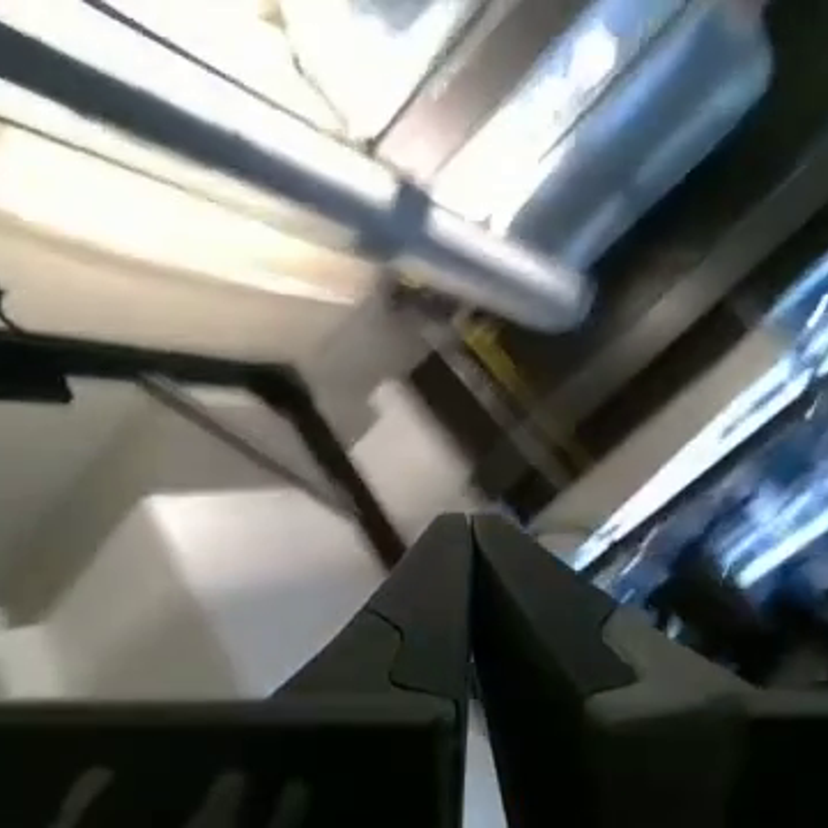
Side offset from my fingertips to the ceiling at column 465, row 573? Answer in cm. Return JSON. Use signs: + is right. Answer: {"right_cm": -0.3}
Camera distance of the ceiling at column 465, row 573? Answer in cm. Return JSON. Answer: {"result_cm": 8.4}
